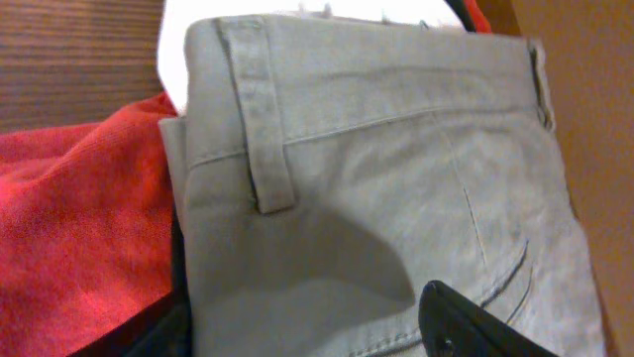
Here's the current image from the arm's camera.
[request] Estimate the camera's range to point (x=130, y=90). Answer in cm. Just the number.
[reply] 11.8
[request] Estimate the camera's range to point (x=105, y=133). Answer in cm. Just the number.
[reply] 10.1
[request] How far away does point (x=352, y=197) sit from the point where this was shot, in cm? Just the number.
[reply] 14.1
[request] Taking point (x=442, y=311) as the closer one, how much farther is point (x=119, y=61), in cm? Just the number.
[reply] 3.9
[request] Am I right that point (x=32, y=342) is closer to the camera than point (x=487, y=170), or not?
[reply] Yep.
